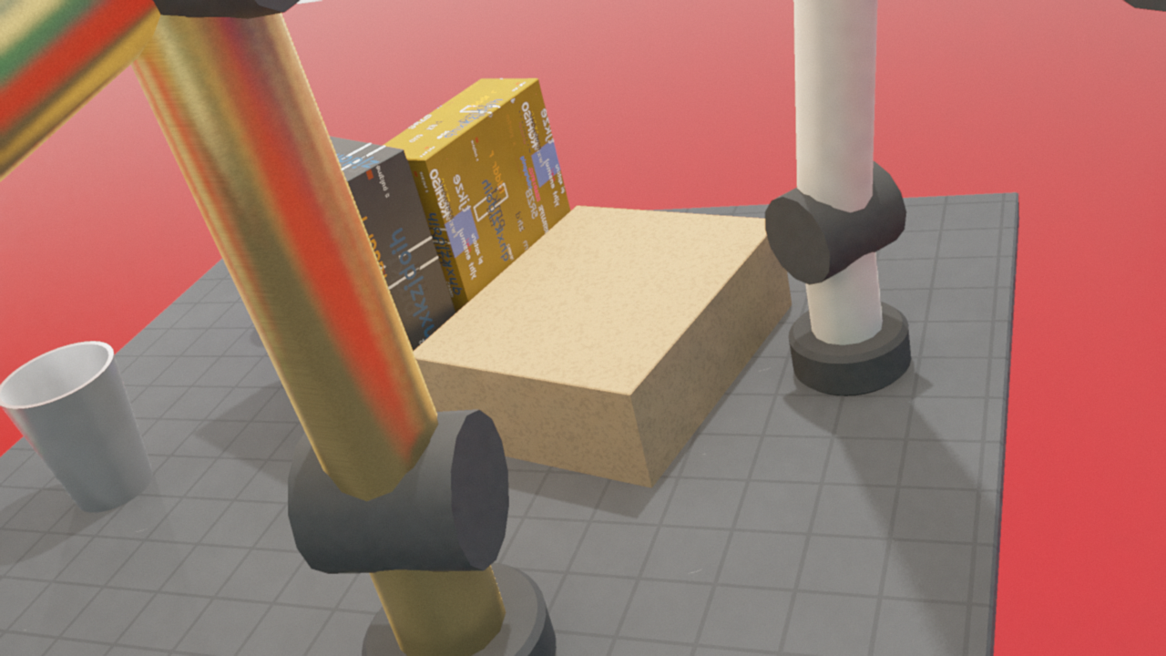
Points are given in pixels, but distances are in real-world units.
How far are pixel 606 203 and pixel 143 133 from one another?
2.41 metres

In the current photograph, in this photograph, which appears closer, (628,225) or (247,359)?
(628,225)

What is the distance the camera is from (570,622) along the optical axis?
712 mm

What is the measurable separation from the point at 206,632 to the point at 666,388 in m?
0.34

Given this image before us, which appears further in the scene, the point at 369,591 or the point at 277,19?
the point at 369,591

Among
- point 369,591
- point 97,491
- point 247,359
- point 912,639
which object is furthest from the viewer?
point 247,359

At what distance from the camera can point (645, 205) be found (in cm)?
312.8

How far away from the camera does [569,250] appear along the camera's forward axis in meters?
0.96

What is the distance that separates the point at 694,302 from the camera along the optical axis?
846 mm

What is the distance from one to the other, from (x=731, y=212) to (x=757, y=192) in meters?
1.95

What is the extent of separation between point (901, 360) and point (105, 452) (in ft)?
1.97

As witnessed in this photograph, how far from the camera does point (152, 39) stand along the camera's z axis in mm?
457

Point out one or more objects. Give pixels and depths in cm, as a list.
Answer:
- cup (80, 424): 87.9 cm

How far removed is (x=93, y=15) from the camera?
16.92 inches

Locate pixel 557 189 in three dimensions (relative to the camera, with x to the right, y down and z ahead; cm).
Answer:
(-2.2, -11.8, 100.5)

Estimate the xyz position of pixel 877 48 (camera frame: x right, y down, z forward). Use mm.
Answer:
(937, -888, 3747)

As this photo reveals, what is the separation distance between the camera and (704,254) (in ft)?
2.96

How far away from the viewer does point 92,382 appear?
87.5 centimetres
